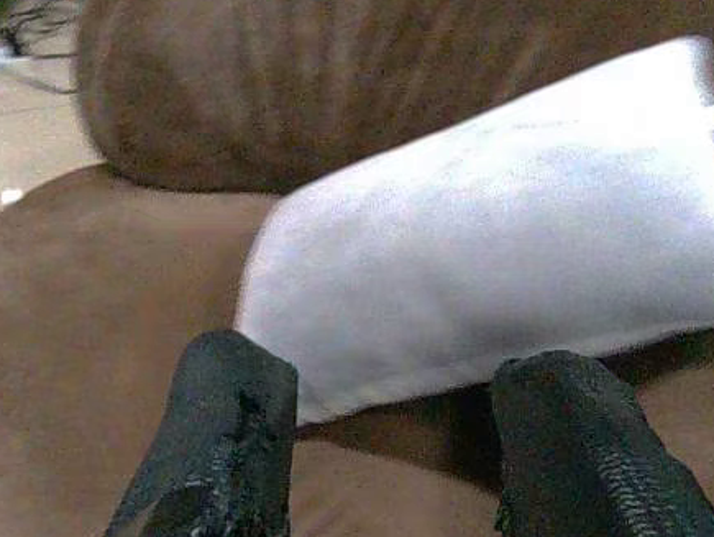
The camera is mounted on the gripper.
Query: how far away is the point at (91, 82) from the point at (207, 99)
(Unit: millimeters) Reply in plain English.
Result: Close to 128 mm.
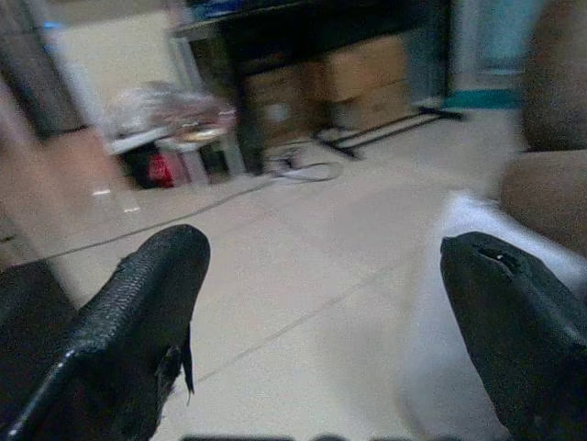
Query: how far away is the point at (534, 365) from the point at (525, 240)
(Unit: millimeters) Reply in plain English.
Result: Close to 478 mm.
